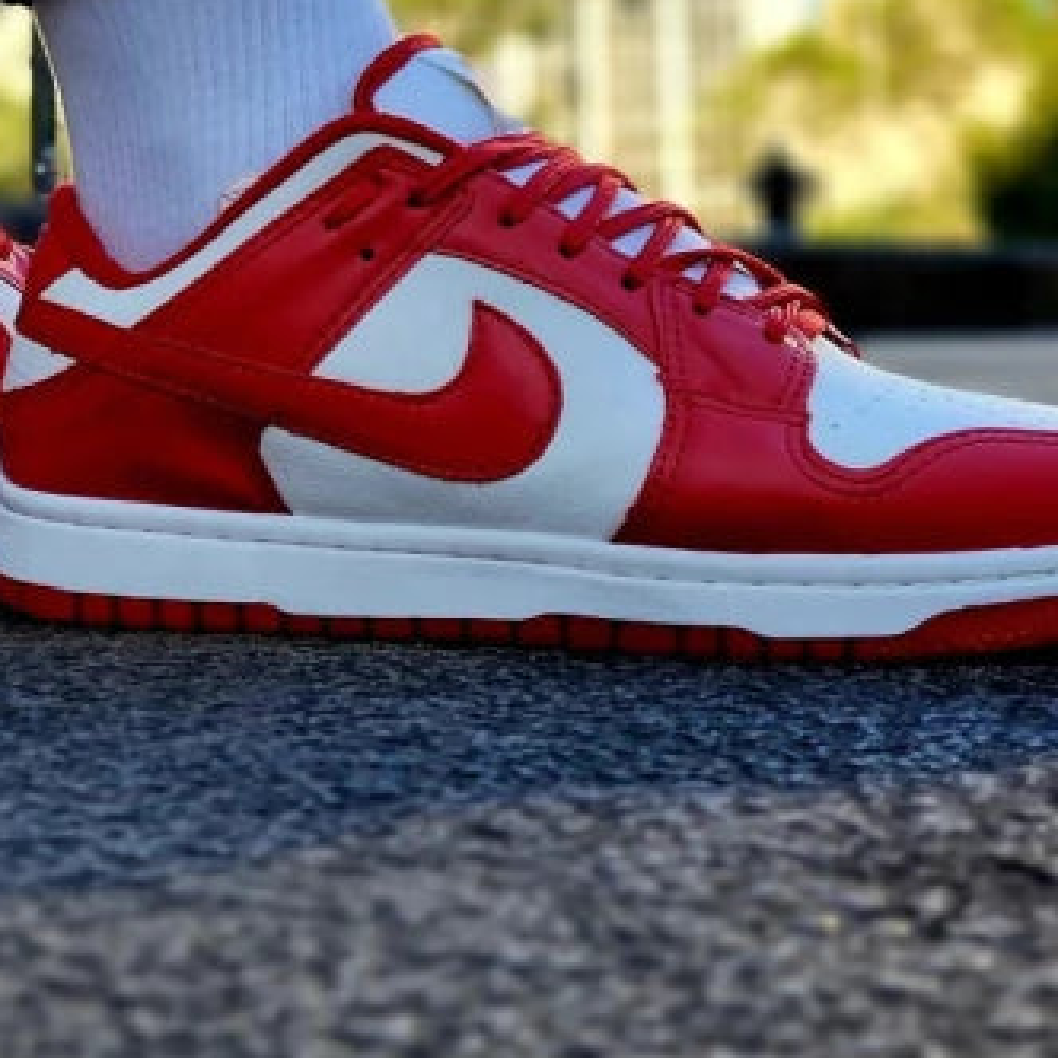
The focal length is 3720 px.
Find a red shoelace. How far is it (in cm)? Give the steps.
Position in the image: (623, 221)
Edges: (454, 154), (826, 320)
Size in the image = √((826 - 454)² + (320 - 154)²) = 407 px
Actual size ≈ 9.9 cm
Depth = focal length · actual size / size in the image = 3720 · 9.9 / 407 = 90.5 cm
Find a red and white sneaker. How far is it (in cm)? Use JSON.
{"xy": [546, 431], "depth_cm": 88.1}
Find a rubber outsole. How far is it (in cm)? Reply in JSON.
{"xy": [661, 638], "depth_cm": 86.1}
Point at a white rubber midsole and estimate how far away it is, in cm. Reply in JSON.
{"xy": [556, 568], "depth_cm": 87.3}
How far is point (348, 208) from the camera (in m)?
0.901
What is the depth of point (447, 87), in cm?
91.7
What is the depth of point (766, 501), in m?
0.860
